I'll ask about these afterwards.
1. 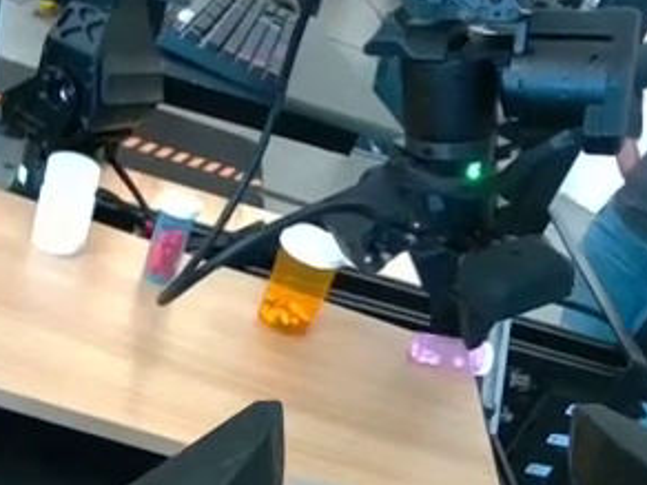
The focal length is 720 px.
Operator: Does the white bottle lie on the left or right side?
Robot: left
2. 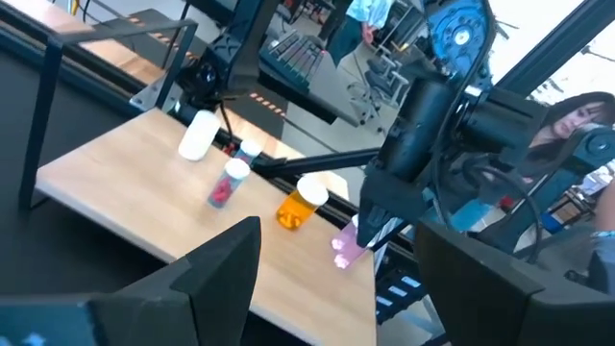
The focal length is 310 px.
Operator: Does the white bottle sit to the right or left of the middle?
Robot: left
